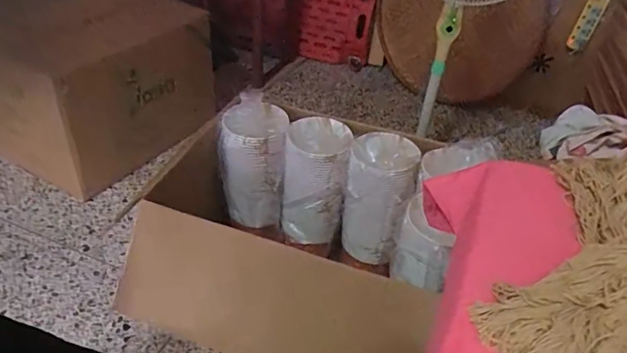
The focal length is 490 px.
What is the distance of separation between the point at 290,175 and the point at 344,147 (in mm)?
156

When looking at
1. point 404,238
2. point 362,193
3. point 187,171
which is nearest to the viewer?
point 404,238

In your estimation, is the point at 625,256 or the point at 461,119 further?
the point at 461,119

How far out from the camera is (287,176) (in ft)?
4.07

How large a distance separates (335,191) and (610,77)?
5.320 ft

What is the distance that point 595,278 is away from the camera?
1.396 ft

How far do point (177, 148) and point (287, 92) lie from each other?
76.4 centimetres

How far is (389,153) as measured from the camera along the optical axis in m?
1.20

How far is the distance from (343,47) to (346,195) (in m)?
1.59

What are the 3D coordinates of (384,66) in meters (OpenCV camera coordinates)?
(0.377, -0.589, 2.609)

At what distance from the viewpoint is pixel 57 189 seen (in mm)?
1704

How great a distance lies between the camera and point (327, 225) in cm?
130.4

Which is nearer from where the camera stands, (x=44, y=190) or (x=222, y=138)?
(x=222, y=138)

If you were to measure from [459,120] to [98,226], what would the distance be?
170.2cm

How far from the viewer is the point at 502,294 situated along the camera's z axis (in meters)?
0.45

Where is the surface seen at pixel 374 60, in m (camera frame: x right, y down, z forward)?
(0.321, -0.614, 2.584)

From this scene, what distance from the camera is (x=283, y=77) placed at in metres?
2.43

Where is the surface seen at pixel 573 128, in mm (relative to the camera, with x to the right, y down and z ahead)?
(637, -118, 1194)

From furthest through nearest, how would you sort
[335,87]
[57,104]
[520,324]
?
[335,87]
[57,104]
[520,324]

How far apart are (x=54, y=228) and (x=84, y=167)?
284mm

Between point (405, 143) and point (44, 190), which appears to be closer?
point (405, 143)

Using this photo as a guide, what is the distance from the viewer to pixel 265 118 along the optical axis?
4.034 ft

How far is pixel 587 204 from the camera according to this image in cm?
54.8
